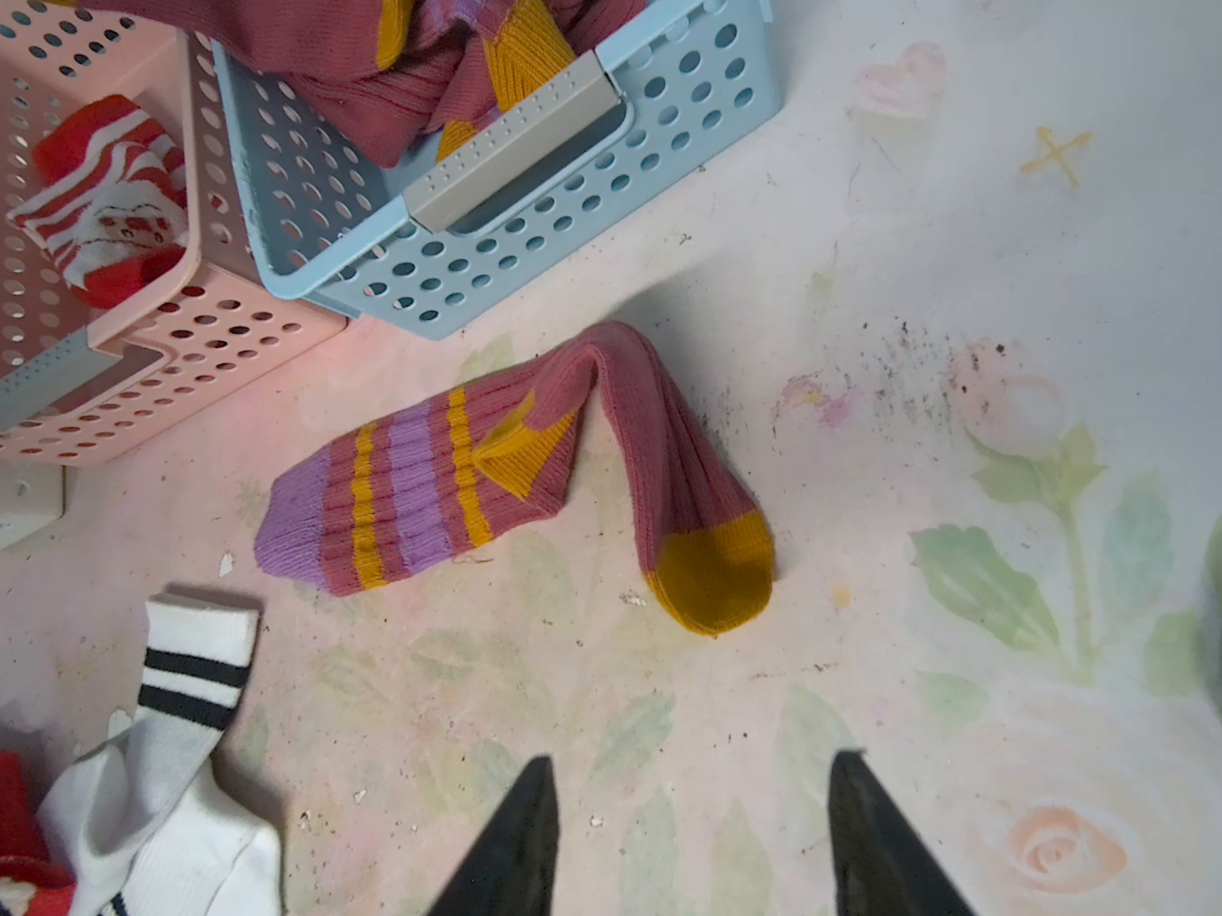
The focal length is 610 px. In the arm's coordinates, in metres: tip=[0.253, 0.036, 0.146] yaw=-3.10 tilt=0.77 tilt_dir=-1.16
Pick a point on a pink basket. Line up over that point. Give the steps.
Pink basket: pixel (217, 331)
Spot straight below the gripper: (804, 670)
Offset right in the picture ≈ -0.262 m
Offset up in the picture ≈ 0.137 m
Picture right, in the arm's axes = (cos(yaw), sin(yaw)) = (cos(-3.10), sin(-3.10)) = (-0.999, -0.042)
Picture up, in the arm's axes = (-sin(yaw), cos(yaw)) = (0.042, -0.999)
Move = offset right × picture right + offset up × picture up = -0.262 × (-0.999, -0.042) + 0.137 × (0.042, -0.999) = (0.267, -0.126) m
Target = tip + move = (0.253, 0.036) + (0.267, -0.126) = (0.520, -0.090) m
Length of the move = √(0.267² + (-0.126)²) = 0.295 m
Lined up already (within 0.02 m)? 0.295 ≥ 0.02, so no
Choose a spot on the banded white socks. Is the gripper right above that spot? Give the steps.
Banded white socks: pixel (188, 694)
Spot straight below the gripper: (804, 670)
Offset right in the picture ≈ -0.307 m
Offset up in the picture ≈ -0.022 m
Picture right, in the arm's axes = (cos(yaw), sin(yaw)) = (cos(-3.10), sin(-3.10)) = (-0.999, -0.042)
Picture up, in the arm's axes = (-sin(yaw), cos(yaw)) = (0.042, -0.999)
Move = offset right × picture right + offset up × picture up = -0.307 × (-0.999, -0.042) + (-0.022) × (0.042, -0.999) = (0.306, 0.035) m
Target = tip + move = (0.253, 0.036) + (0.306, 0.035) = (0.559, 0.071) m
Length of the move = √(0.306² + 0.035²) = 0.308 m
Lined up (within 0.02 m)? 0.308 ≥ 0.02, so no
